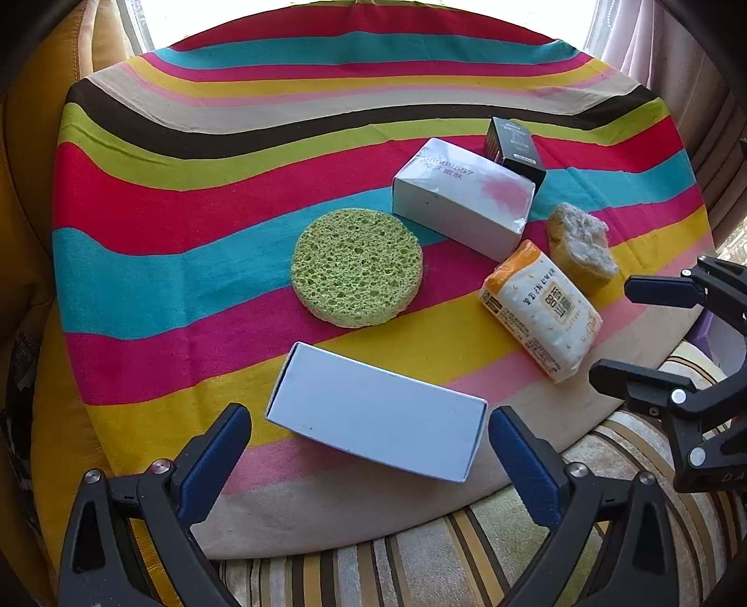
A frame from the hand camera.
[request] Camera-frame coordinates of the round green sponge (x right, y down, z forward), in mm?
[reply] (-7, -32, 162)
